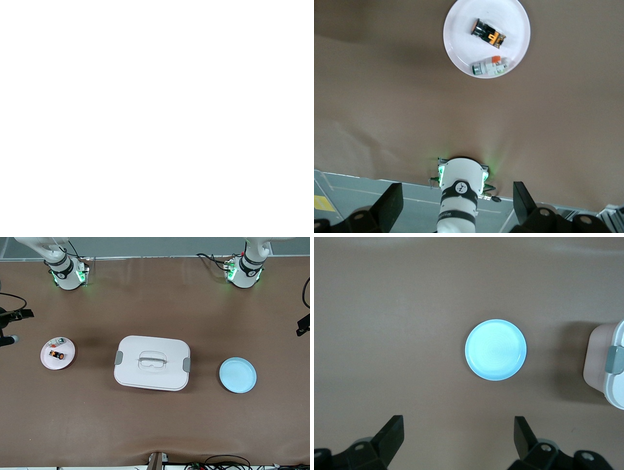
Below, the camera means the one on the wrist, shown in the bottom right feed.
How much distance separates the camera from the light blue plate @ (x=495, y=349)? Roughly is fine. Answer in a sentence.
Seen from the camera, the light blue plate @ (x=495, y=349) lies at a depth of 584 mm.

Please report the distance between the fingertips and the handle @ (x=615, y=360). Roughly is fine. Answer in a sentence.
Distance from the claw tips to the handle @ (x=615, y=360) is estimated at 440 mm.

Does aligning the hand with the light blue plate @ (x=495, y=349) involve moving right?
Yes

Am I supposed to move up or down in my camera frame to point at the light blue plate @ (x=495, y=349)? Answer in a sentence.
In the gripper's camera frame, the direction toward the light blue plate @ (x=495, y=349) is up.

